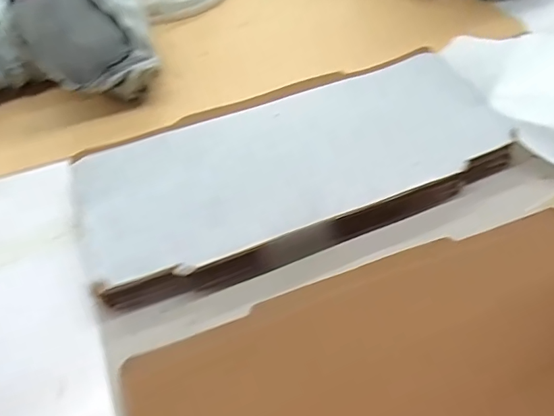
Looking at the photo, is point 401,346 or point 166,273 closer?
point 166,273

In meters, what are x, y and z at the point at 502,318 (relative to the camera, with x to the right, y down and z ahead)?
(0.271, 0.133, 0.559)

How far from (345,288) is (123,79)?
385 millimetres

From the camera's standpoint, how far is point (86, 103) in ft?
1.93

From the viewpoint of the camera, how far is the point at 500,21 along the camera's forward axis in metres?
0.64

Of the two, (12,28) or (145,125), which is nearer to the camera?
(12,28)

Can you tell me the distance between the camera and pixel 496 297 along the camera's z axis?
1.843 ft

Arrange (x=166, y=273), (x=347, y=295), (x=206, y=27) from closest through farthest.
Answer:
(x=166, y=273)
(x=347, y=295)
(x=206, y=27)

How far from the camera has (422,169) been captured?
1.521 ft

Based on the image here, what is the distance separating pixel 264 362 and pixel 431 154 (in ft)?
1.10

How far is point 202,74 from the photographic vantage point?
0.63 metres

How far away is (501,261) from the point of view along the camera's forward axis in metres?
0.55

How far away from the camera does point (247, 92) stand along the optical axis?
2.095 ft

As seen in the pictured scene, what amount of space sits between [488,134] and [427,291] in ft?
0.73

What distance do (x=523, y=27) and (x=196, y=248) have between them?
53.1 centimetres

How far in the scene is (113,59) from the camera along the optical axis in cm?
55.8

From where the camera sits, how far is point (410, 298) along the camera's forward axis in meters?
0.61

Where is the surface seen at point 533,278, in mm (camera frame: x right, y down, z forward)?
(294, 81, 533)

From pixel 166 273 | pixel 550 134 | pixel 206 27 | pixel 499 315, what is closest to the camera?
pixel 166 273

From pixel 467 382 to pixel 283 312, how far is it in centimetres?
24.4

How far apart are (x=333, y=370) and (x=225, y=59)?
0.44 meters

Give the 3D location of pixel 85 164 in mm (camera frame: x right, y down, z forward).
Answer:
(-196, -45, 490)

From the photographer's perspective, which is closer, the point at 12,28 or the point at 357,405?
the point at 12,28
